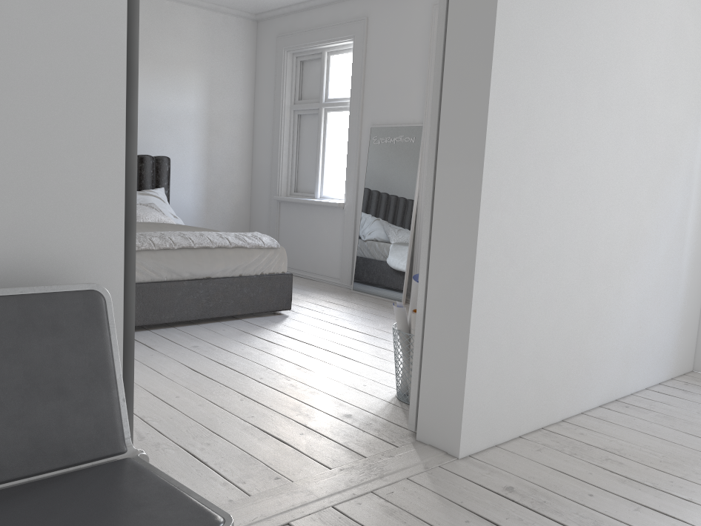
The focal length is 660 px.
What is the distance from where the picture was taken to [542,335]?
2824mm

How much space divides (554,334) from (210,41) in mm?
5487

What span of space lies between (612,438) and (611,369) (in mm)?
557

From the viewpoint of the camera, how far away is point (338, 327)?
4692 millimetres

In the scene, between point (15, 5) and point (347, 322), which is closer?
point (15, 5)

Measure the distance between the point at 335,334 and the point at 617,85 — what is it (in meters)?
2.36

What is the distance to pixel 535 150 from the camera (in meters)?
2.60

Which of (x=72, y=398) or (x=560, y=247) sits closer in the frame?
(x=72, y=398)

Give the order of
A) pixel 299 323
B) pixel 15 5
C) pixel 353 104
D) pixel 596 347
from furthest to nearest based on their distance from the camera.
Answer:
pixel 353 104 → pixel 299 323 → pixel 596 347 → pixel 15 5

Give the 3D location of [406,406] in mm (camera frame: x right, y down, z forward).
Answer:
(265, 679, 3104)

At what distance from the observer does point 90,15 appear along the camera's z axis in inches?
55.8

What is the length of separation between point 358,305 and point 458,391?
9.94ft

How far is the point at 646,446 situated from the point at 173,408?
6.71 ft

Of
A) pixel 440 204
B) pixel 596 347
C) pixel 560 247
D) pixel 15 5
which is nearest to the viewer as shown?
pixel 15 5

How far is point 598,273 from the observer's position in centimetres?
308

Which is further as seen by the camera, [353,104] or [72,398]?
[353,104]

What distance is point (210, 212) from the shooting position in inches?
288

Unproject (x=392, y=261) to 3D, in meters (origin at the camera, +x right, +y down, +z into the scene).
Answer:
(0.37, -0.02, 5.81)

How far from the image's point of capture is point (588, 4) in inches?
107

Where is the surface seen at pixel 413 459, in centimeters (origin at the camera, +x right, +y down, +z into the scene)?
(24, 75, 249)

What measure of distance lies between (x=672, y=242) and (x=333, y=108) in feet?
12.7

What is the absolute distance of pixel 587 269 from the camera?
3.01 meters

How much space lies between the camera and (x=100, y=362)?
1.37 meters
